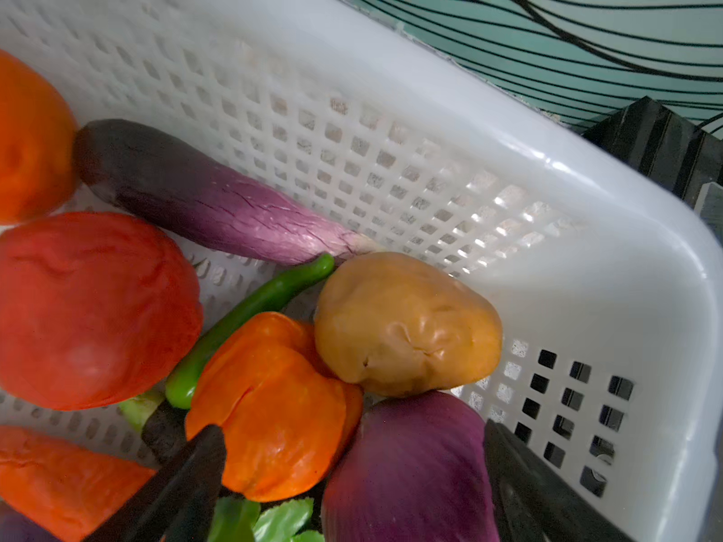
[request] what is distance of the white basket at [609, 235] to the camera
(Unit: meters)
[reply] 0.102 m
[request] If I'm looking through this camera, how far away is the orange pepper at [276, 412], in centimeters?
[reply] 11.3 cm
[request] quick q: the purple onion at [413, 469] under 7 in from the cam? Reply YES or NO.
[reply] YES
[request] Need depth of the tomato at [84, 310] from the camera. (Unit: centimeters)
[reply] 10.1 cm
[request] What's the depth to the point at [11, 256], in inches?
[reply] 3.9 in
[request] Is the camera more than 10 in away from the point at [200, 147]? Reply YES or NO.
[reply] NO
